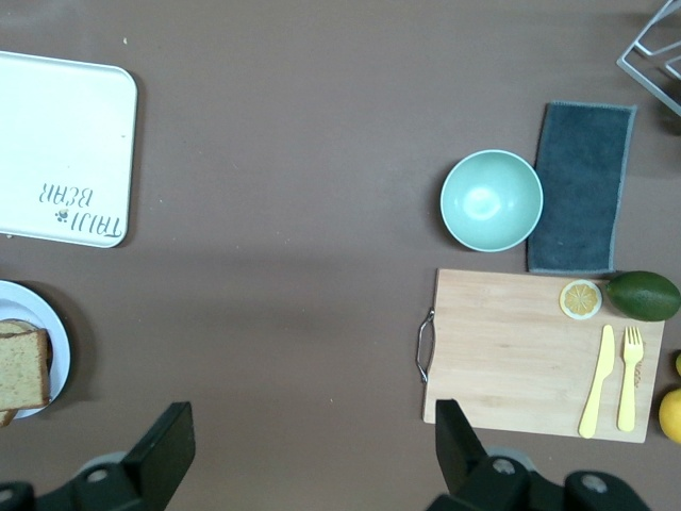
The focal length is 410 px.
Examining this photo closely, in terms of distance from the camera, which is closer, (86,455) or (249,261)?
(249,261)

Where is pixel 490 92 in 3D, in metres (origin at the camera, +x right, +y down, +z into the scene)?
(0.207, -0.232, 0.575)

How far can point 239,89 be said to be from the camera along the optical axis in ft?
1.948

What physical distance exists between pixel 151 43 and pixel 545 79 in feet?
1.851

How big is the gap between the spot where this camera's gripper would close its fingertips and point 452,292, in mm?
467

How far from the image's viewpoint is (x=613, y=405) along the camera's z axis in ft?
1.981

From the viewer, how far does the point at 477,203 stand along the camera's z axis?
58.4cm

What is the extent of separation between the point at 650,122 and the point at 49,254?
911mm

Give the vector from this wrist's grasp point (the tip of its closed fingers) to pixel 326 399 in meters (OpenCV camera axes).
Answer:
(-0.015, 0.162, 0.477)

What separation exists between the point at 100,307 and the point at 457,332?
553 mm

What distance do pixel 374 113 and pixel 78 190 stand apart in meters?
0.461

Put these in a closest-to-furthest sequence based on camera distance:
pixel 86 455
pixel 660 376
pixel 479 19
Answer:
pixel 479 19, pixel 660 376, pixel 86 455

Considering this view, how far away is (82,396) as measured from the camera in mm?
666

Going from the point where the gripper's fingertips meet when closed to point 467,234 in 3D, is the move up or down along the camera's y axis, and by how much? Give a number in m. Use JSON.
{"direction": "up", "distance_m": 0.091}

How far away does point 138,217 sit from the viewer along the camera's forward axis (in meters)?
0.624

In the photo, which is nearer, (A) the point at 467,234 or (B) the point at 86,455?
(A) the point at 467,234

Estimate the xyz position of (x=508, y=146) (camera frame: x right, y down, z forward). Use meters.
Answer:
(0.235, -0.157, 0.582)

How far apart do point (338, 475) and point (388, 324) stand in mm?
262

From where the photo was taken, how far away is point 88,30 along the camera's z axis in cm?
59.5

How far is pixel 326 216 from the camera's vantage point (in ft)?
1.995

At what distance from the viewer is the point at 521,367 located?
1.983 feet

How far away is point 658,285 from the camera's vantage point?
52.6 centimetres

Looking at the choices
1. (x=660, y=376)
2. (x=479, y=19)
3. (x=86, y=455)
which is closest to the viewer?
(x=479, y=19)

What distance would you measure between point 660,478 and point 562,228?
1.362 feet

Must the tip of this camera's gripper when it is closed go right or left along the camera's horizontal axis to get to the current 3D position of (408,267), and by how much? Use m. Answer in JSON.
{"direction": "right", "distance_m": 0.107}

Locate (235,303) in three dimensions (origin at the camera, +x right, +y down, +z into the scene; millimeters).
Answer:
(-164, 72, 631)

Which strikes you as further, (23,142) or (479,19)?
(23,142)
